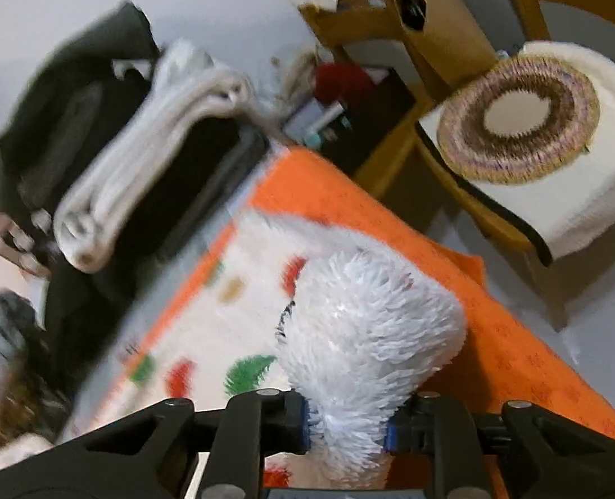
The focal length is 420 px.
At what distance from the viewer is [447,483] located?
56 millimetres

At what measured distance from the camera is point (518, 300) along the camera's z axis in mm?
993

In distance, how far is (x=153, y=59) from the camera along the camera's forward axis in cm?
53.7

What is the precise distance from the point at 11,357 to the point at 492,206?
0.851 meters

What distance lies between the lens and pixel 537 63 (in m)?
0.739

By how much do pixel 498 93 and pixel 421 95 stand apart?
237 millimetres

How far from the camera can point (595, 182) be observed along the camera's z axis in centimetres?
55.9

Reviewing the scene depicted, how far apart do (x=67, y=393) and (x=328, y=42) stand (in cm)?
109.9

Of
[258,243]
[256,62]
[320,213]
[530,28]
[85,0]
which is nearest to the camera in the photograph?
[258,243]

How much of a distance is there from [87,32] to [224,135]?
0.247 m

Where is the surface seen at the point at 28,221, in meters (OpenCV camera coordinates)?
(-0.710, -0.082, 0.887)

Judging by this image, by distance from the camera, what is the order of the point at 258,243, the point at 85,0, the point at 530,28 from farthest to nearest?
the point at 85,0
the point at 530,28
the point at 258,243

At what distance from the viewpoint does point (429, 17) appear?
67.3 cm

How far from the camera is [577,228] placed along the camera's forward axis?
1.894 ft

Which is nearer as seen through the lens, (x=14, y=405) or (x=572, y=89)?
(x=14, y=405)

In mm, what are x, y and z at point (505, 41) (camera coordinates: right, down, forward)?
(549, -611, 995)

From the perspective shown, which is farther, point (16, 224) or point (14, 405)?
point (16, 224)

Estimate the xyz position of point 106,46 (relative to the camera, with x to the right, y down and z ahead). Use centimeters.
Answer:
(-26.5, -26.4, 45.1)

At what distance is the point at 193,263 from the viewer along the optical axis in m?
0.523

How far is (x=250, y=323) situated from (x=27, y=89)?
0.457 m

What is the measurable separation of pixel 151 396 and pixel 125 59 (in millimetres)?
433

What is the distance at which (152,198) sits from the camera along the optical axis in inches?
20.13

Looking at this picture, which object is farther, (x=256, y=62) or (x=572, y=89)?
(x=256, y=62)
